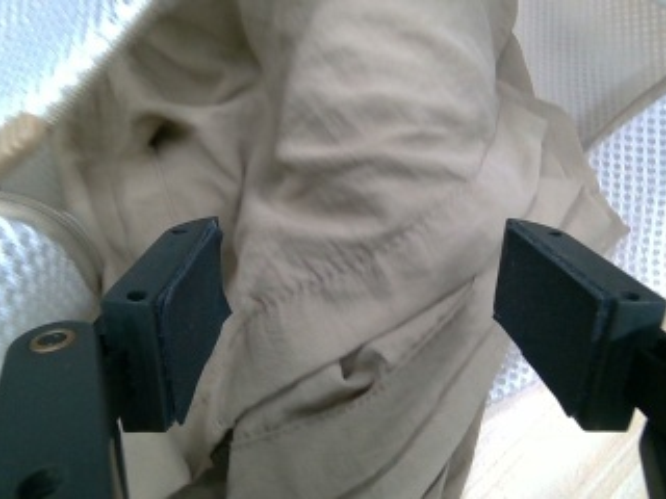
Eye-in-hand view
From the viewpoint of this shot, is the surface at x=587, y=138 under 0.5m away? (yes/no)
yes
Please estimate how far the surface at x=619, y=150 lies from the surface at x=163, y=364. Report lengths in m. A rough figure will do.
0.24m
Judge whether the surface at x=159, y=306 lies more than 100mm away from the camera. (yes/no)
no
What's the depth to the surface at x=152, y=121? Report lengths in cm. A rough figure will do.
19cm
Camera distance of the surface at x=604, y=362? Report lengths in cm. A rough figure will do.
7cm
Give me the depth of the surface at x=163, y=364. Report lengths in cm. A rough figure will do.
7cm
